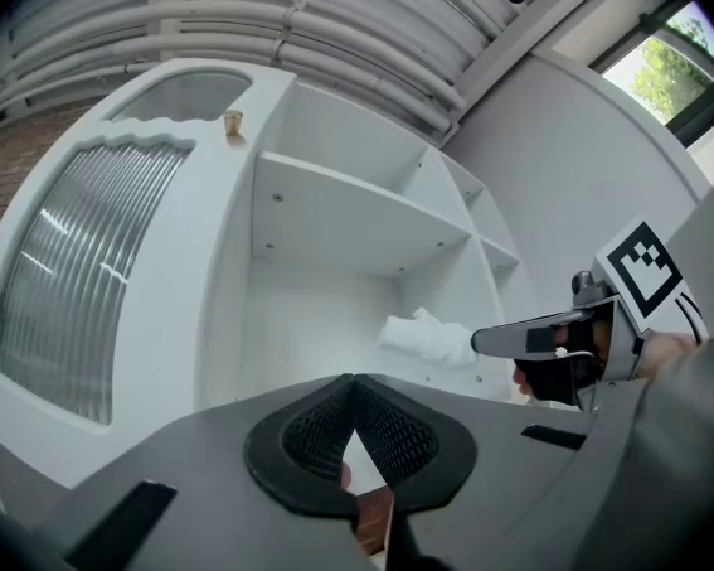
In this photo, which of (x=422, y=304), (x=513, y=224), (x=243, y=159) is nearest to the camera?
(x=243, y=159)

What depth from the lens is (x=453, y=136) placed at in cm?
108.9

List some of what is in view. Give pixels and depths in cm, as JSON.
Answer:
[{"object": "pack", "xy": [426, 337], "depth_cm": 17.7}]

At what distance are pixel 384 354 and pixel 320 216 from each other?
0.337m

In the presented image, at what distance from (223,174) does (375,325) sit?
0.411 metres

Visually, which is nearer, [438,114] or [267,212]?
[267,212]

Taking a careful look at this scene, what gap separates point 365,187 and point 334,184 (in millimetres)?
42

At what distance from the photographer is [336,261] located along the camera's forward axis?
41.4cm

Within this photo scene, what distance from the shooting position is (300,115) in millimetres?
349

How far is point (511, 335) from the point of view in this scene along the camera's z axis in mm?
126

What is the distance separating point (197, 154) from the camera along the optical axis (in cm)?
11.8

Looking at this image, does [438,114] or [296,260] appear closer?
[296,260]

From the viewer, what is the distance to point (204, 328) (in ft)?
0.314

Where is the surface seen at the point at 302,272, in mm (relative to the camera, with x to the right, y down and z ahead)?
(-120, -28, 410)

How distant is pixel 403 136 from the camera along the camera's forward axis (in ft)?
1.413

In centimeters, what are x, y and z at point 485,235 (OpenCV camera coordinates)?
(44.9, -17.3, 58.7)

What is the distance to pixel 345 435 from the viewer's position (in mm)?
95

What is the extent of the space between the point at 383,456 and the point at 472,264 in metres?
0.363
